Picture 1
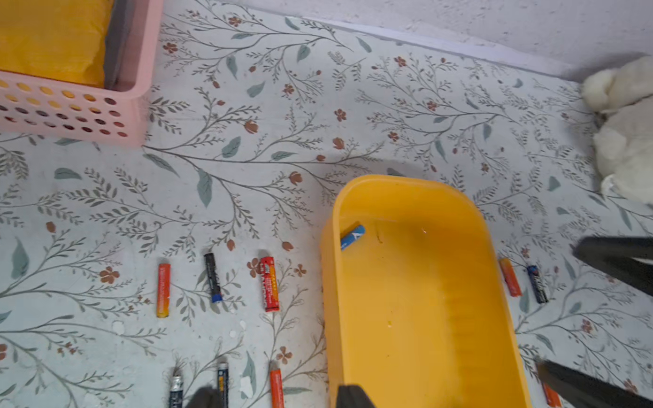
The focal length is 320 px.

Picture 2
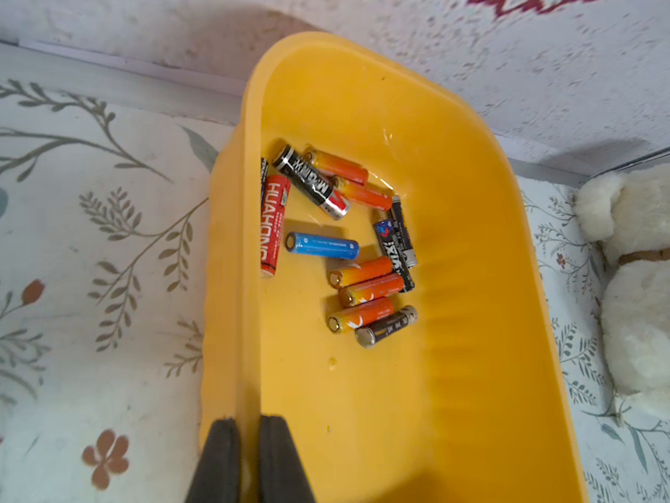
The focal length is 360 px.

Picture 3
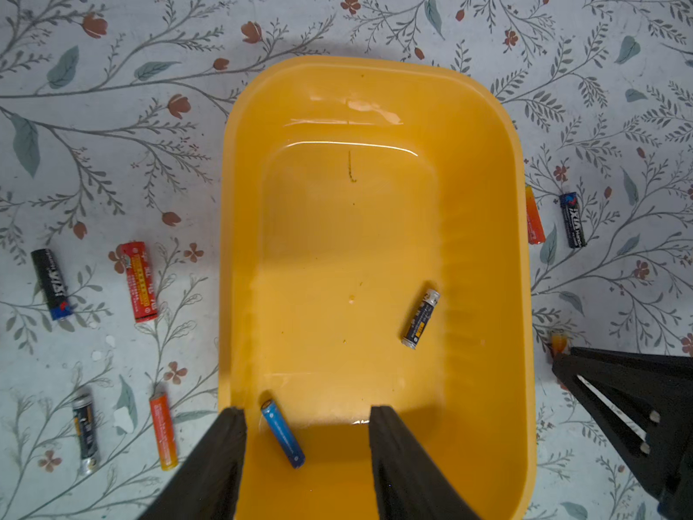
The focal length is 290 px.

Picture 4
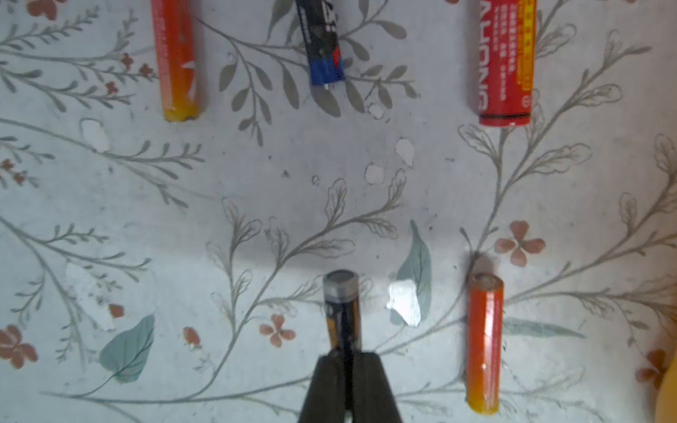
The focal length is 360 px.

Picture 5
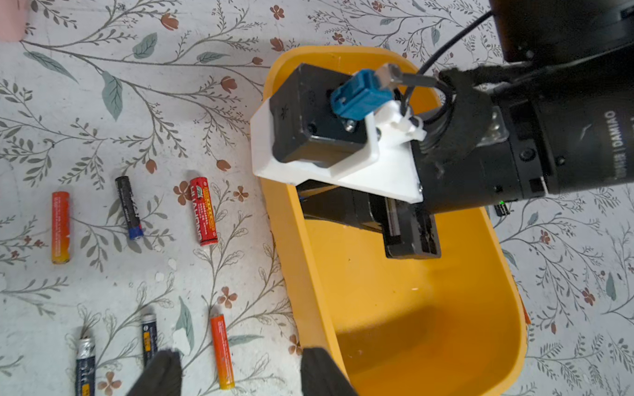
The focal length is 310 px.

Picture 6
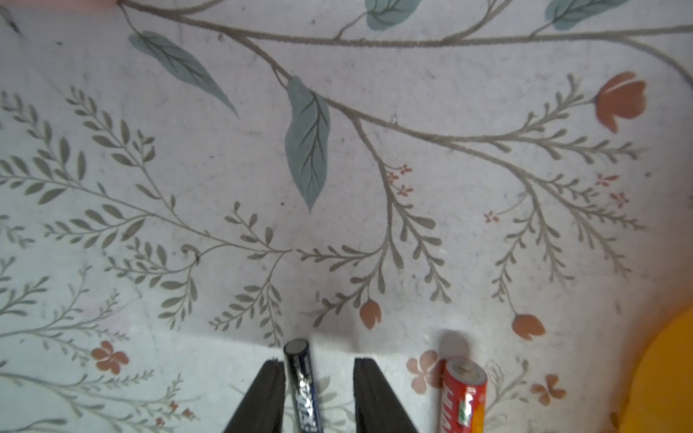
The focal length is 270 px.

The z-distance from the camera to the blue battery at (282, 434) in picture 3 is 185 mm.
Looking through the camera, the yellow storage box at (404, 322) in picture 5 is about 290 mm away.
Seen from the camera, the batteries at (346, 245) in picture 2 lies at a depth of 193 mm.
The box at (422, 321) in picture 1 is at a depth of 332 mm.
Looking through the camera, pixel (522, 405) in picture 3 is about 163 mm away.
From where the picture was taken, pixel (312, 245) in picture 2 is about 179 mm away.
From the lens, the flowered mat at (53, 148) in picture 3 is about 171 mm away.
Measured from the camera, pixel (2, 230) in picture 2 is 103 mm away.
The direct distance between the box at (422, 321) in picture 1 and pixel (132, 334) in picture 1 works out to 274 mm.
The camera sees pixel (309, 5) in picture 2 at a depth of 162 mm.
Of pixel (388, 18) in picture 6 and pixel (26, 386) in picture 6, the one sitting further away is pixel (26, 386) in picture 6.
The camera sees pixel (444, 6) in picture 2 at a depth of 188 mm.
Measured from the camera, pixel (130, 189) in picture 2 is 134 mm away.
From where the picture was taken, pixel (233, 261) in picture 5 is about 231 mm away.
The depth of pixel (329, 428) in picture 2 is 173 mm.
